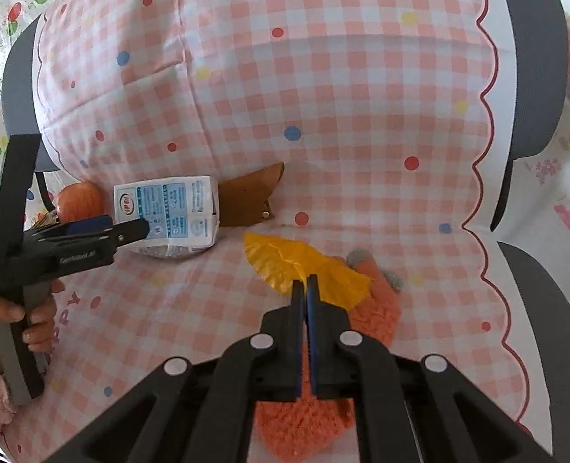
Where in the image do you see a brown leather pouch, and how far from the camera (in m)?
(253,198), 0.279 m

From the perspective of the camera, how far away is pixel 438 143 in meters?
0.216

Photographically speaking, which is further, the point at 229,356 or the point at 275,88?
the point at 275,88

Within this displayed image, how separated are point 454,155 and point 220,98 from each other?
0.743 ft

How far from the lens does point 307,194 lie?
0.922ft

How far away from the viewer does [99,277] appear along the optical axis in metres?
0.241

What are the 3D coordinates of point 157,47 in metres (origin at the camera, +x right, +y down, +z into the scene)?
(-0.122, -0.169, 0.190)

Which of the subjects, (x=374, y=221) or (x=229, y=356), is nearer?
(x=229, y=356)

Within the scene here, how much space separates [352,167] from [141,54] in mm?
236

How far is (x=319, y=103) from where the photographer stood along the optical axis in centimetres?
21.5

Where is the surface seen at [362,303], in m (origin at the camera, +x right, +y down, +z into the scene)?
(0.054, 0.051, 0.182)

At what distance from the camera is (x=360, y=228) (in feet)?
0.909

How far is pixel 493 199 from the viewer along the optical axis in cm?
22.9

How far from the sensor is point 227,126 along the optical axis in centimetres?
24.1

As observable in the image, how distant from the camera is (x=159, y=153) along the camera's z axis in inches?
10.31

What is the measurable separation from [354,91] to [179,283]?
22.7 centimetres

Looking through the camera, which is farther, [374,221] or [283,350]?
[374,221]

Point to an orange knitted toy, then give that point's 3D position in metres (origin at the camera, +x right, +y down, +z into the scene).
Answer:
(371, 312), at (0.059, 0.057, 0.176)

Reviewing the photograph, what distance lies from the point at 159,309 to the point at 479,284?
0.288 metres

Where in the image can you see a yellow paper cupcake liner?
(297, 264)
